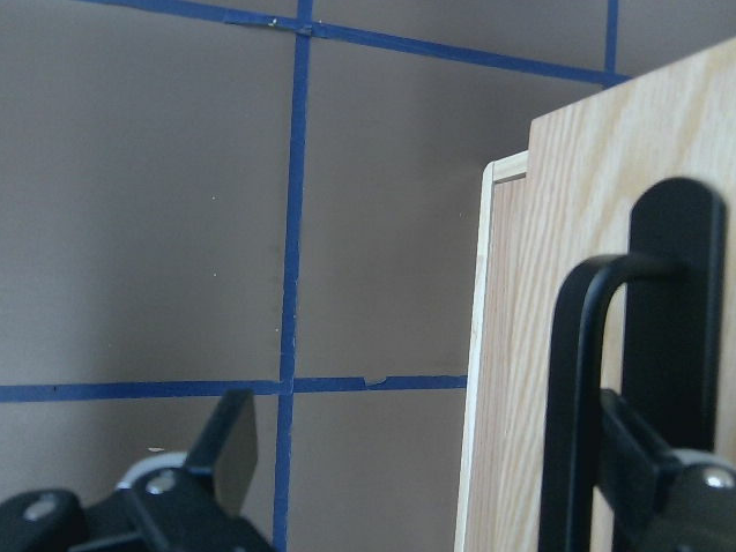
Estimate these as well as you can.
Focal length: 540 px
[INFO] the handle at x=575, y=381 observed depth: 5 inches
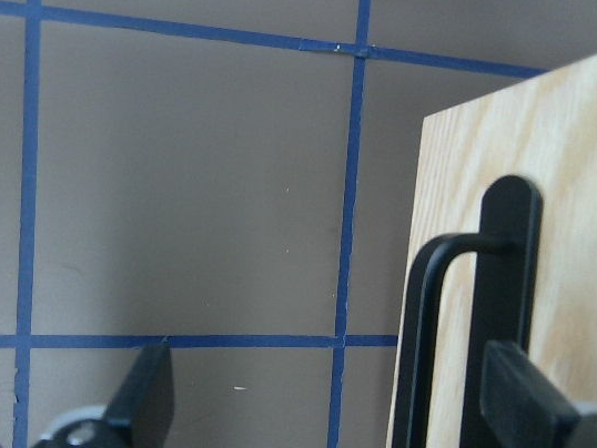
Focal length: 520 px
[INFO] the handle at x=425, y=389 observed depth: 7 inches
